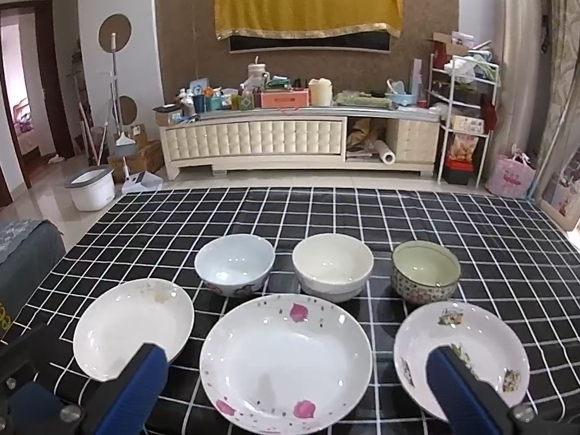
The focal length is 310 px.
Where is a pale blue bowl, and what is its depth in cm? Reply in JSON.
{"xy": [233, 263], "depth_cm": 44.3}
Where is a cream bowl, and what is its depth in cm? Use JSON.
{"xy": [331, 265], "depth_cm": 44.5}
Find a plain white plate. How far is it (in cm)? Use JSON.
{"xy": [133, 324], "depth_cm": 37.0}
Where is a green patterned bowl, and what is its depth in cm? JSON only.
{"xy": [425, 269], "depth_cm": 43.0}
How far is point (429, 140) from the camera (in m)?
1.65
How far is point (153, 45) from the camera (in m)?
1.57
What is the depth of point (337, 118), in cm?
159.7
